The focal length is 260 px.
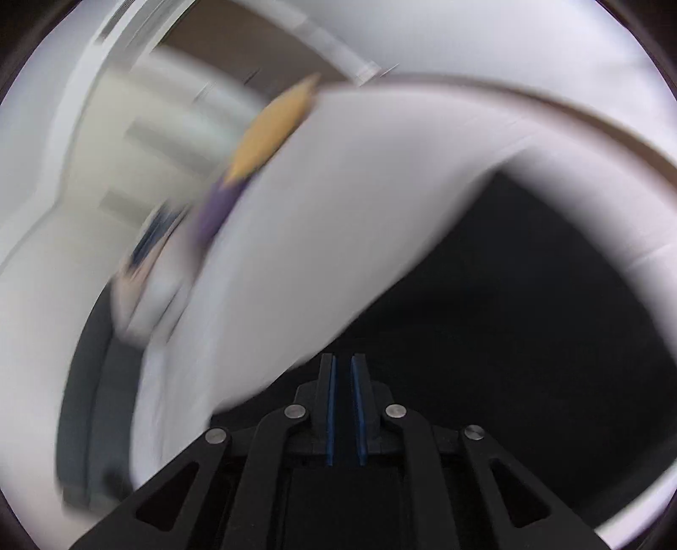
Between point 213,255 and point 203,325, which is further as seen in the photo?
point 213,255

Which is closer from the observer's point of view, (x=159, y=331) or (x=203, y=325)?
(x=203, y=325)

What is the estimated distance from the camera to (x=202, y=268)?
1.09m

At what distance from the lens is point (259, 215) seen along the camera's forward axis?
61.3 cm

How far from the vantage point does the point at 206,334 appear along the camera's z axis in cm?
62.2

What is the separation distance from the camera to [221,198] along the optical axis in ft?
3.21

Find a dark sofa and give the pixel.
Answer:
(97, 402)

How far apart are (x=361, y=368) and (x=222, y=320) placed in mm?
513

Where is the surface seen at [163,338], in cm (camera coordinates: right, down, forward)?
(-102.0, 27.2, 123.0)

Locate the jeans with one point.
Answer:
(529, 339)

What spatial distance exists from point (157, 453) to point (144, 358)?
0.83m

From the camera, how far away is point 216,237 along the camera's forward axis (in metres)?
1.10

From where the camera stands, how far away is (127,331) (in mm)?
1138

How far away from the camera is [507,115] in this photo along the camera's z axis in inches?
5.66

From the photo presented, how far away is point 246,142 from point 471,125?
2.721 ft

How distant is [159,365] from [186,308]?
499mm

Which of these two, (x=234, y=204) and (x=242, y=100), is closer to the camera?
(x=234, y=204)

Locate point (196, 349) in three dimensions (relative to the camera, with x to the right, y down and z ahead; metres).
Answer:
(-0.423, 0.171, 0.668)

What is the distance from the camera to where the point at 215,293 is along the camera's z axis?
0.69m
